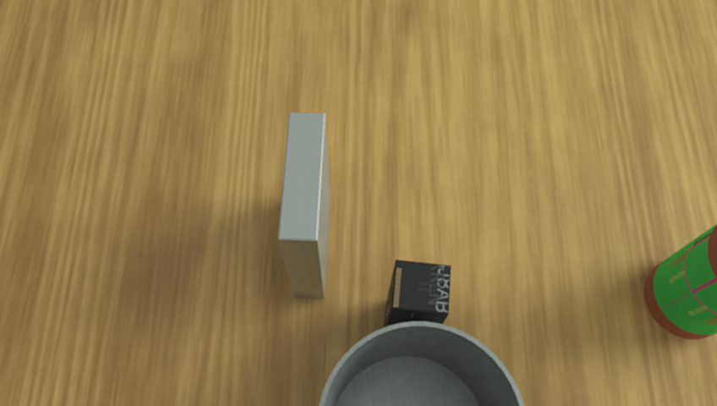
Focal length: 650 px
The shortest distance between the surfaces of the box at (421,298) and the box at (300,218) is 1.6 inches.
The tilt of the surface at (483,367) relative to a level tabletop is 89 degrees.
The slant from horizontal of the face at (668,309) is 90 degrees.
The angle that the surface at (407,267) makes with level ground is 0 degrees.
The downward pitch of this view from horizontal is 67 degrees.
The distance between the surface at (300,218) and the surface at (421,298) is 3.0 inches.
